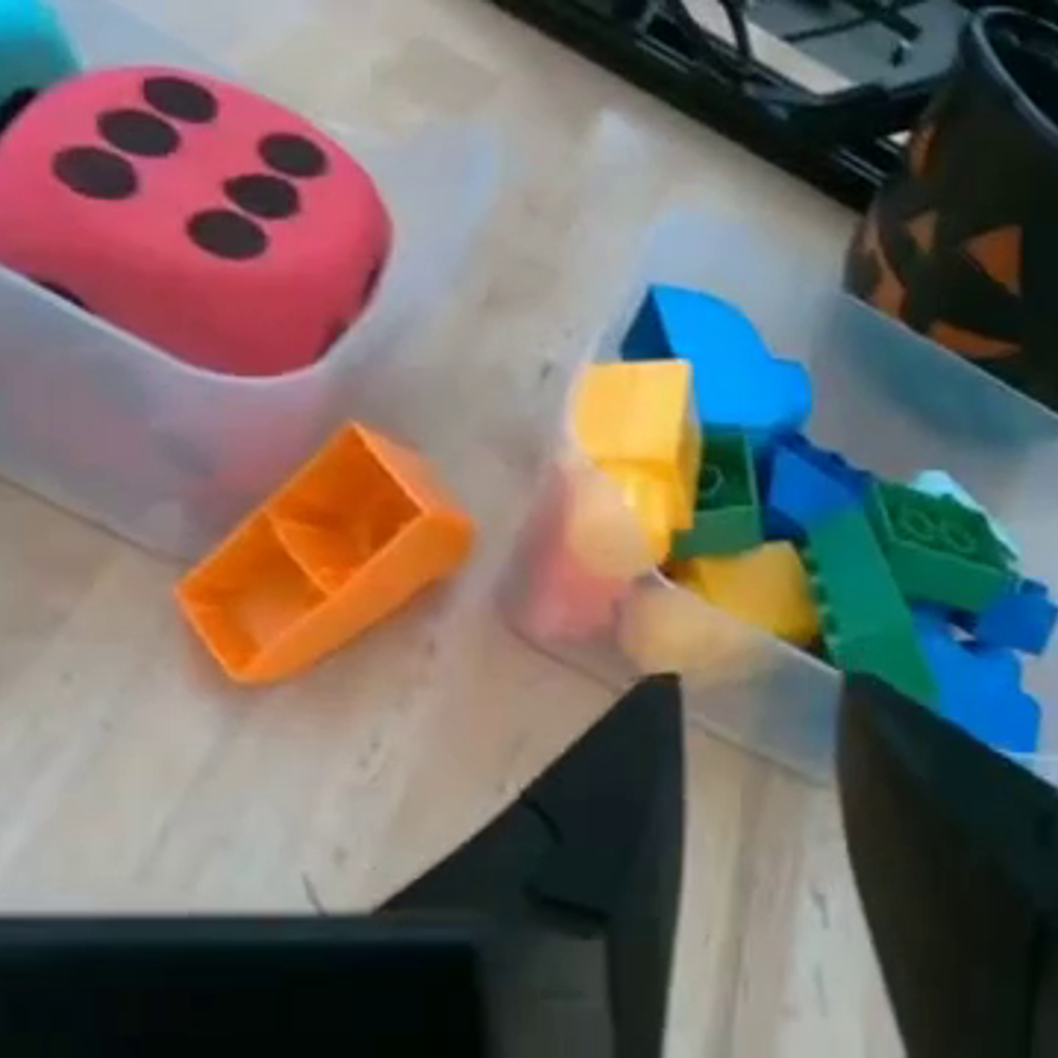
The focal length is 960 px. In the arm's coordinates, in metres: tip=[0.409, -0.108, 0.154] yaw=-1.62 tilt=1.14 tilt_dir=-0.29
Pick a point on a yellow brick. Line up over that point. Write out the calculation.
Yellow brick: pixel (753, 583)
Where the gripper would land: (395, 1036)
Error right in the image ≈ 0.073 m
Error up in the image ≈ 0.124 m
Image right, in the arm's axes = (cos(yaw), sin(yaw)) = (cos(-1.62), sin(-1.62)) = (-0.049, -0.999)
Image up, in the arm's axes = (-sin(yaw), cos(yaw)) = (0.999, -0.049)
Move = error right * image right + error up * image up = 0.073 * (-0.049, -0.999) + 0.124 * (0.999, -0.049) = (0.120, -0.079) m
Goal = tip + move = (0.409, -0.108) + (0.120, -0.079) = (0.529, -0.187) m
Distance to move = sqrt(0.120^2 + (-0.079)^2) = 0.144 m
Lined up before moving (within 0.02 m)? 0.144 >= 0.02, so no
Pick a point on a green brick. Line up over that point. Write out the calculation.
Green brick: pixel (871, 633)
Where the gripper would land: (395, 1036)
Error right in the image ≈ 0.096 m
Error up in the image ≈ 0.099 m
Image right, in the arm's axes = (cos(yaw), sin(yaw)) = (cos(-1.62), sin(-1.62)) = (-0.049, -0.999)
Image up, in the arm's axes = (-sin(yaw), cos(yaw)) = (0.999, -0.049)
Move = error right * image right + error up * image up = 0.096 * (-0.049, -0.999) + 0.099 * (0.999, -0.049) = (0.094, -0.101) m
Goal = tip + move = (0.409, -0.108) + (0.094, -0.101) = (0.503, -0.209) m
Distance to move = sqrt(0.094^2 + (-0.101)^2) = 0.138 m
Lined up before moving (within 0.02 m)? 0.138 >= 0.02, so no
